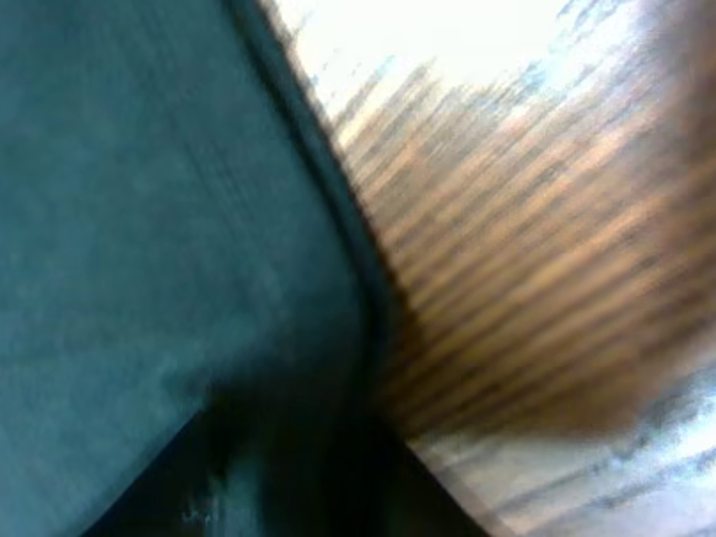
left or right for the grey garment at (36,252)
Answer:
left
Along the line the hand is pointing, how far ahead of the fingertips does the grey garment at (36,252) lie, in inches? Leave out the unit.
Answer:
0.9
